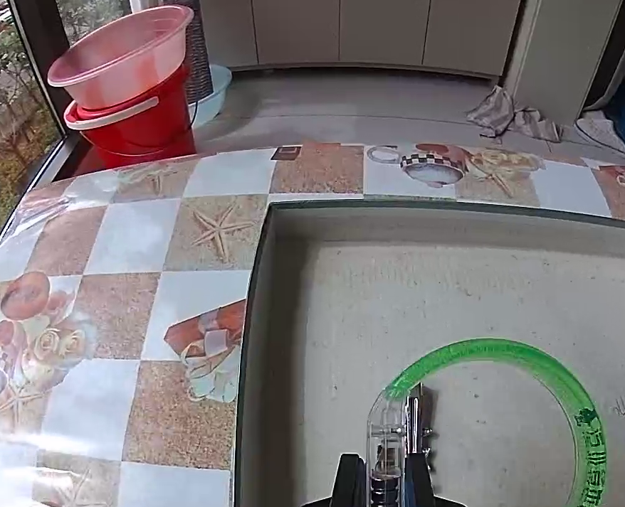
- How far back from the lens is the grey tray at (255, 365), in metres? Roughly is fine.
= 0.21
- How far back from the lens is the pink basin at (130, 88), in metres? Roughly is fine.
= 0.94
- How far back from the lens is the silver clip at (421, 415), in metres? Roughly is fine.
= 0.20
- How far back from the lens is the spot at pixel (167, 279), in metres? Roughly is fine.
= 0.28
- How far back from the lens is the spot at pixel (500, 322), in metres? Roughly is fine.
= 0.24
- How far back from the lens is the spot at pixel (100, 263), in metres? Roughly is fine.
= 0.30
